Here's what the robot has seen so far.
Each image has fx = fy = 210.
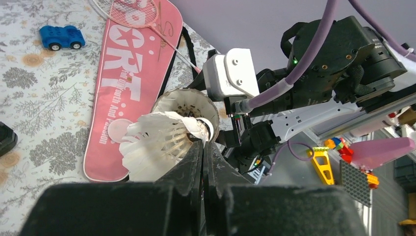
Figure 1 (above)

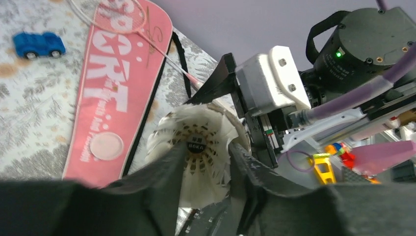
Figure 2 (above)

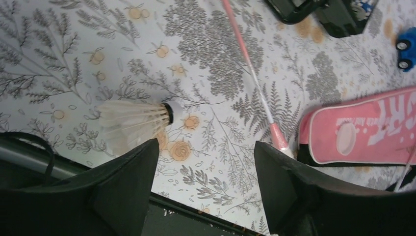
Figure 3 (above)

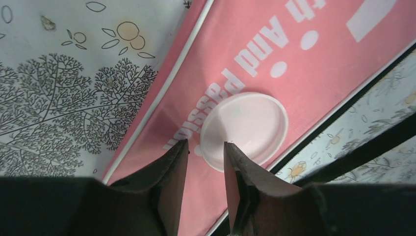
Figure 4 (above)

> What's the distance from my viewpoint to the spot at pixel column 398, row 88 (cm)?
19.9 cm.
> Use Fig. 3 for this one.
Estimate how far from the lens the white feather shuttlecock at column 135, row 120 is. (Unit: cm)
19.6 cm.
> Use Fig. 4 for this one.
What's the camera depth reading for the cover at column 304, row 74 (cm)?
14.2 cm.
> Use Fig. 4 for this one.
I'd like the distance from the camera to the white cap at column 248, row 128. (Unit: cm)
15.1 cm.
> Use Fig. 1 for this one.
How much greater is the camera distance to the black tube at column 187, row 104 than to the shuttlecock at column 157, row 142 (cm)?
4.7 cm.
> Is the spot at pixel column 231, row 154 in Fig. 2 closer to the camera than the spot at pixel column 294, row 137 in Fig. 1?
Yes.
